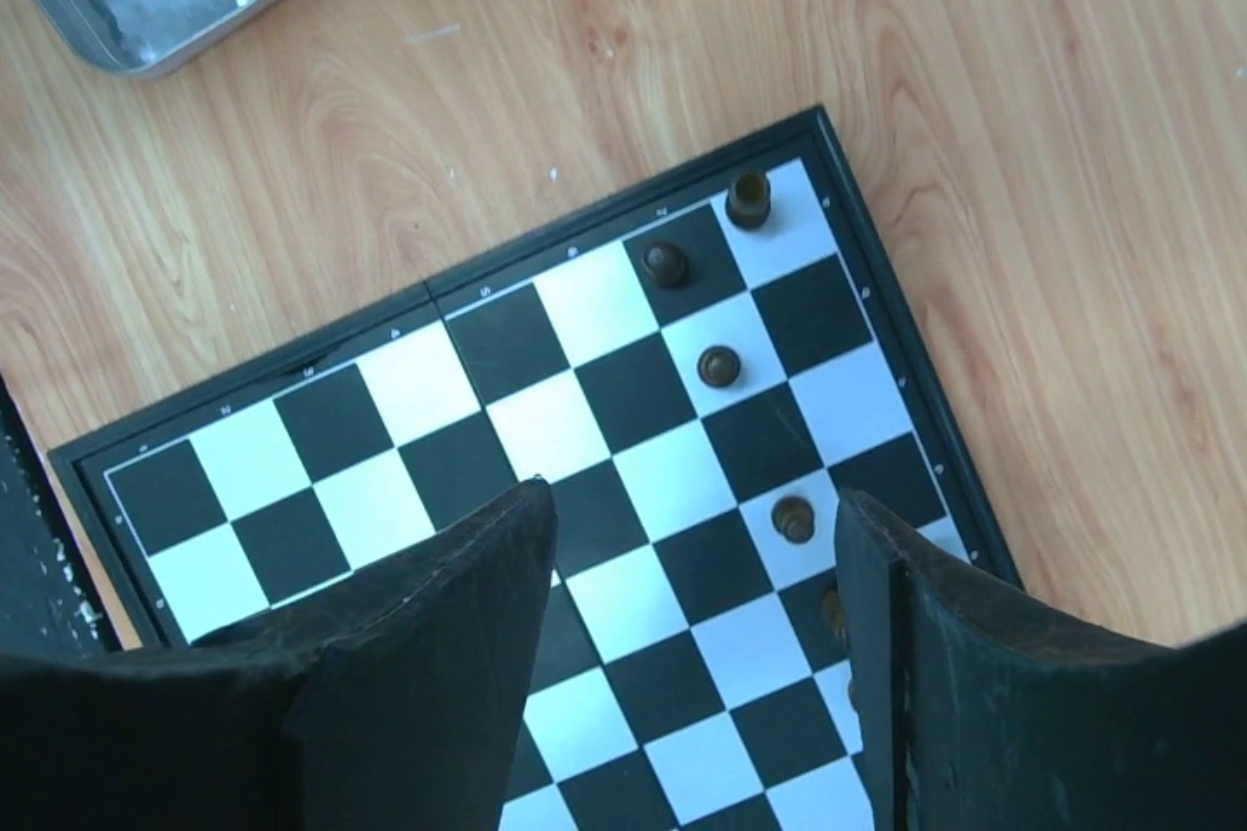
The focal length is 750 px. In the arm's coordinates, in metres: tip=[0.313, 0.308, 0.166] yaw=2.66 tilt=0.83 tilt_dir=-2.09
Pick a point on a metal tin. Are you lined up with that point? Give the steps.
Metal tin: at (134, 56)
Where the gripper would land if lowered straight down: (696, 445)
Gap right in the picture ≈ -0.216 m
Gap up in the picture ≈ 0.149 m
Picture right, in the arm's axes = (cos(yaw), sin(yaw)) = (cos(2.66), sin(2.66)) = (-0.886, 0.463)
Picture up, in the arm's axes = (-sin(yaw), cos(yaw)) = (-0.463, -0.886)
Move = gap right · picture right + gap up · picture up = -0.216 · (-0.886, 0.463) + 0.149 · (-0.463, -0.886) = (0.122, -0.232) m
Goal = tip + move = (0.313, 0.308) + (0.122, -0.232) = (0.435, 0.076) m
Distance to move = √(0.122² + (-0.232)²) = 0.262 m
Lined up (within 0.02 m)? 0.262 ≥ 0.02, so no
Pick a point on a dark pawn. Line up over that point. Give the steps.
Dark pawn: at (747, 206)
Where the gripper would land if lowered straight down: (696, 445)
Gap right in the picture ≈ 0.017 m
Gap up in the picture ≈ 0.081 m
Picture right, in the arm's axes = (cos(yaw), sin(yaw)) = (cos(2.66), sin(2.66)) = (-0.886, 0.463)
Picture up, in the arm's axes = (-sin(yaw), cos(yaw)) = (-0.463, -0.886)
Move = gap right · picture right + gap up · picture up = 0.017 · (-0.886, 0.463) + 0.081 · (-0.463, -0.886) = (-0.053, -0.064) m
Goal = tip + move = (0.313, 0.308) + (-0.053, -0.064) = (0.260, 0.244) m
Distance to move = √((-0.053)² + (-0.064)²) = 0.083 m
Lined up before the move (within 0.02 m)? 0.083 ≥ 0.02, so no
